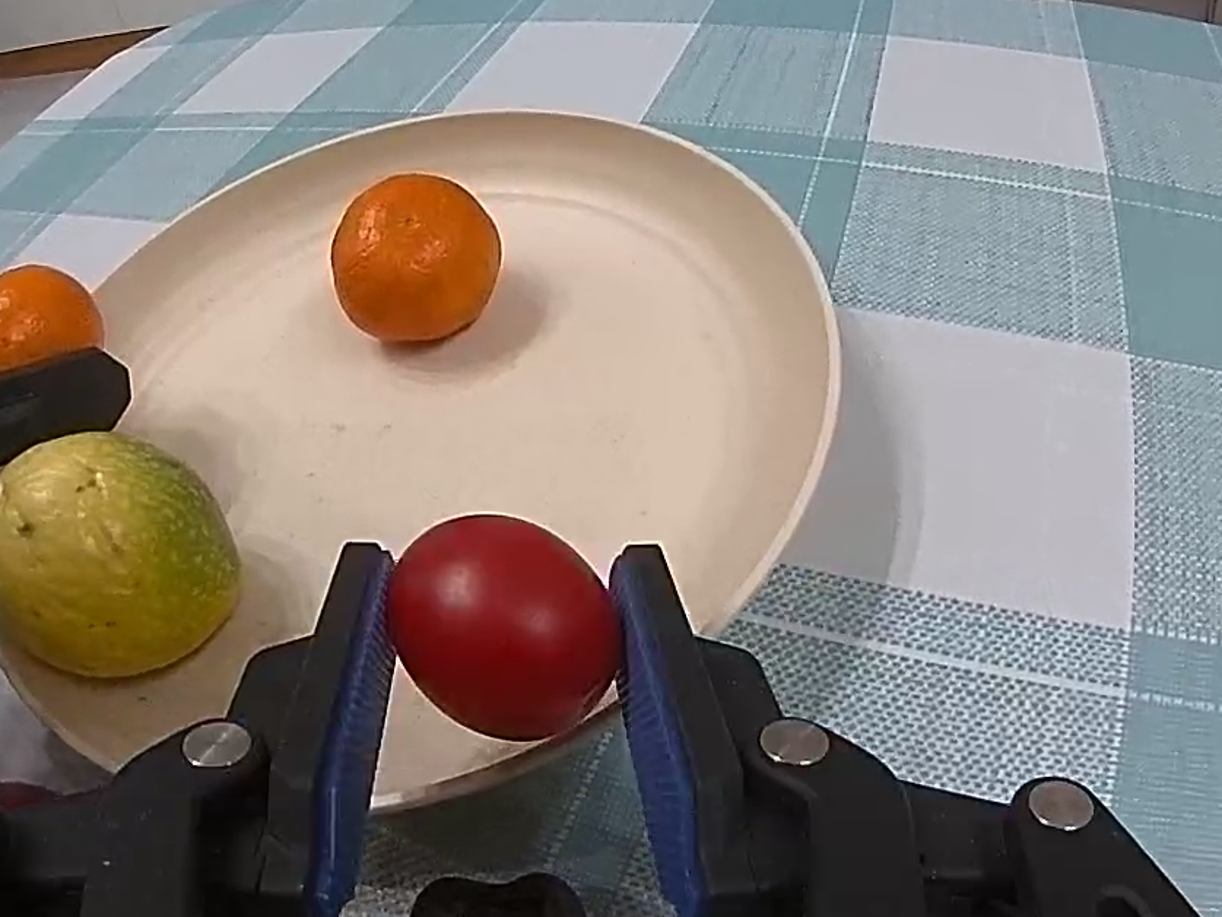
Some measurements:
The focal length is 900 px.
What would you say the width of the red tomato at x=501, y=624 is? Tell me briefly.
The red tomato at x=501, y=624 is roughly 3 cm across.
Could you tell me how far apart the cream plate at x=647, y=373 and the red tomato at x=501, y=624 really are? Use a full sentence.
The straight-line distance between the cream plate at x=647, y=373 and the red tomato at x=501, y=624 is 11 cm.
